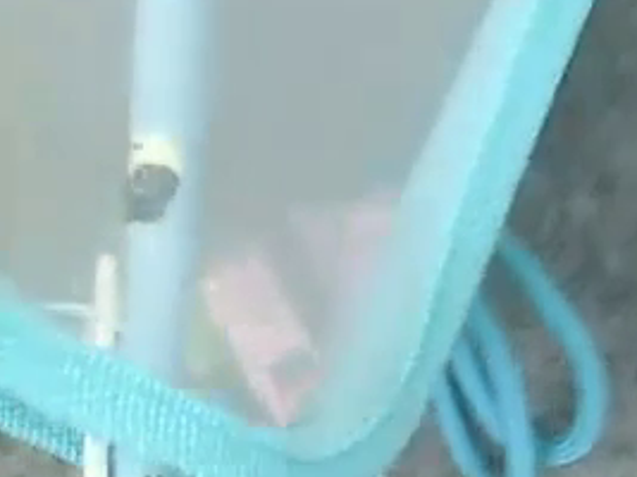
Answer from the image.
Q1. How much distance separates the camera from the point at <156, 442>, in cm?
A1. Around 15 centimeters.

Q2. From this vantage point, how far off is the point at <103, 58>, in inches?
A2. Around 9 inches.

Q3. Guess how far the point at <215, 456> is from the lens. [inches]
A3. Around 6 inches.

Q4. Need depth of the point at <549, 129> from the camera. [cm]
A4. Around 24 centimeters.

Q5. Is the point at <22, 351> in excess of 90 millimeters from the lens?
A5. Yes.

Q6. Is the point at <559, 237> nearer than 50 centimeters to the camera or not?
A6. Yes.

